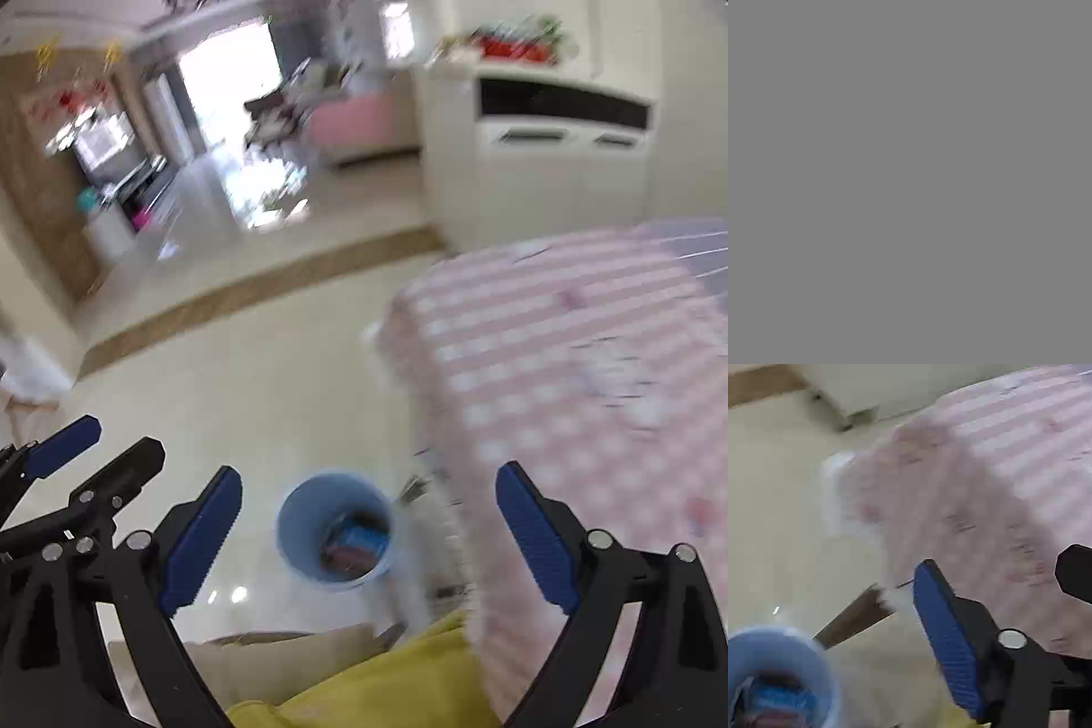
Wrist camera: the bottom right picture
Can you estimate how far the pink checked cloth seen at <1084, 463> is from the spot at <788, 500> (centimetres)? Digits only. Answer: 92.7
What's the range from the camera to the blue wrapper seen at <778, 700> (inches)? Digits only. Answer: 28.8
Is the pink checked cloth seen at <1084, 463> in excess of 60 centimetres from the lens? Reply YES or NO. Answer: NO
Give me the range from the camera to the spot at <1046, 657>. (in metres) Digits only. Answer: 0.083
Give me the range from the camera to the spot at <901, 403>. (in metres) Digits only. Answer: 1.439
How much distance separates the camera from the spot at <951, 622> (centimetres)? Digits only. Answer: 9.7
